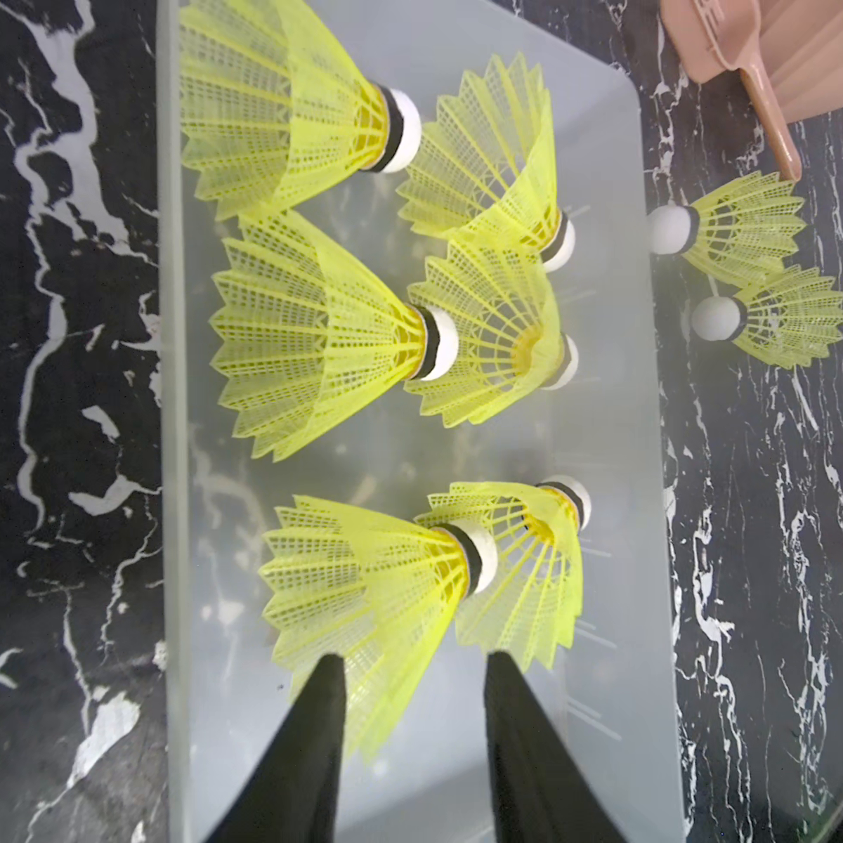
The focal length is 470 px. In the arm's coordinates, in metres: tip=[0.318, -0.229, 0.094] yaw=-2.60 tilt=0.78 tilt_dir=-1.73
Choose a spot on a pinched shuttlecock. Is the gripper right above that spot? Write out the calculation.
Pinched shuttlecock: at (286, 121)
Going straight down, the gripper lands at: (368, 642)
Gap right in the picture ≈ -0.021 m
Gap up in the picture ≈ 0.121 m
Picture right, in the arm's axes = (cos(yaw), sin(yaw)) = (cos(-2.60), sin(-2.60)) = (-0.857, -0.516)
Picture up, in the arm's axes = (-sin(yaw), cos(yaw)) = (0.516, -0.857)
Move = gap right × picture right + gap up × picture up = -0.021 × (-0.857, -0.516) + 0.121 × (0.516, -0.857) = (0.080, -0.093) m
Target = tip + move = (0.318, -0.229) + (0.080, -0.093) = (0.398, -0.322) m
Distance to move = √(0.080² + (-0.093)²) = 0.123 m
Lined up (within 0.02 m)? 0.123 ≥ 0.02, so no
